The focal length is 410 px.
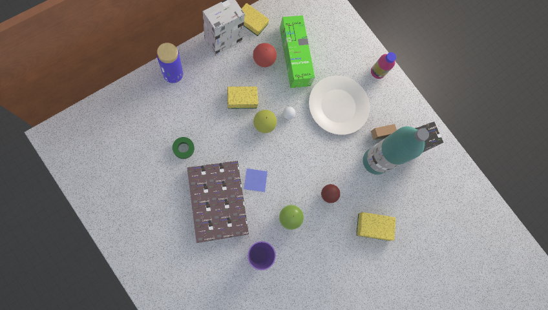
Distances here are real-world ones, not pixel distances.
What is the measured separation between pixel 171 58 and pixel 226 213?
458 mm

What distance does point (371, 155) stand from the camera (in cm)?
121.8

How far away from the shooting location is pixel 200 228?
1153 mm

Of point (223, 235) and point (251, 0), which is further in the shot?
point (251, 0)

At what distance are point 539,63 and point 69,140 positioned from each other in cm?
251.0

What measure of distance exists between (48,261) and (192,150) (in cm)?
109.4

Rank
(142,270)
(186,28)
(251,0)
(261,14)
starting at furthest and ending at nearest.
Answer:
(251,0), (186,28), (261,14), (142,270)

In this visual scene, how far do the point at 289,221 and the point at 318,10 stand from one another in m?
0.728

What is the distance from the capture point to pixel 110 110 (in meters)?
1.228

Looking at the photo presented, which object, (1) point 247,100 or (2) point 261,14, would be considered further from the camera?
(2) point 261,14

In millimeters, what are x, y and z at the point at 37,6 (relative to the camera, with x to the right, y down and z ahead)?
(-558, -352, 971)

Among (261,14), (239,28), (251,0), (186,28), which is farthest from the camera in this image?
(251,0)

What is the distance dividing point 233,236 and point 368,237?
1.335 feet

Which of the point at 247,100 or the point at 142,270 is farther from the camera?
the point at 247,100

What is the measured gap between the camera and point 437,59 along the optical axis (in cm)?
231.9

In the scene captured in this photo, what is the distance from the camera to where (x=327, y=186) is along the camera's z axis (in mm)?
1213

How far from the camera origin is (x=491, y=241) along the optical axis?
50.78 inches

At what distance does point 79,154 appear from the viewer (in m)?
1.188

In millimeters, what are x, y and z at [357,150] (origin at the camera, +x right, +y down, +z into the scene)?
(265, -13, 1300)

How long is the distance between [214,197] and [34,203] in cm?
115.9

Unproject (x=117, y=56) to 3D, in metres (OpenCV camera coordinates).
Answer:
(-0.507, -0.319, 1.329)

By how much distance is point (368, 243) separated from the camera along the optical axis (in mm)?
1238

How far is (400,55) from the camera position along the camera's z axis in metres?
2.294
